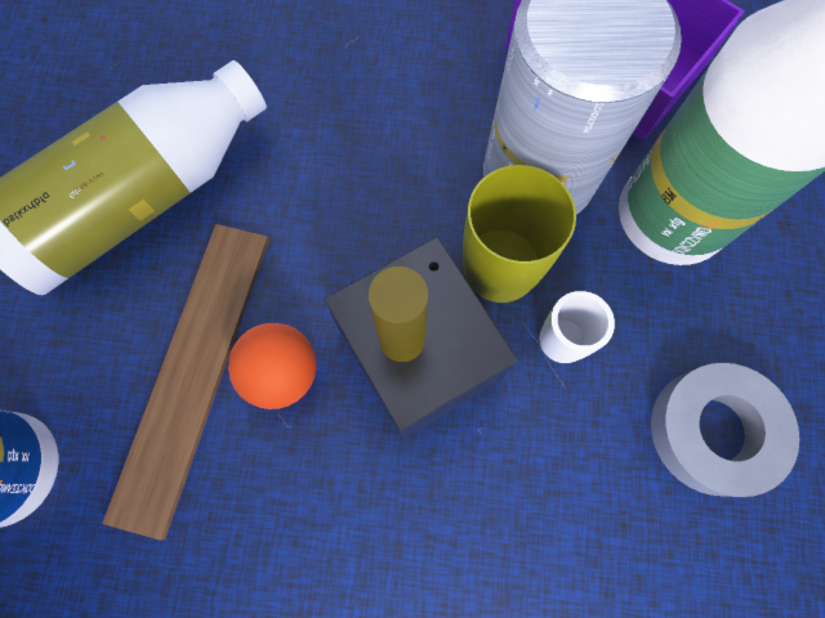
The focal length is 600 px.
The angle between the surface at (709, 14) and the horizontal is 90 deg.
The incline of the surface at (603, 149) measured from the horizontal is 90 deg.
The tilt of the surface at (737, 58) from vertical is 29 deg.
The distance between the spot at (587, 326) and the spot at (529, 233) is 59mm.
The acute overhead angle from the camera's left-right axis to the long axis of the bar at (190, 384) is 76 deg.
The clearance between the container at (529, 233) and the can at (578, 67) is 5mm.
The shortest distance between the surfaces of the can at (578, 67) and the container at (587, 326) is 51mm.
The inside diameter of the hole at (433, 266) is 5mm.
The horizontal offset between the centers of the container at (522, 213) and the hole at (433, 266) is 45mm.
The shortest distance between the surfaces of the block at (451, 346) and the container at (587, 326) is 27mm.
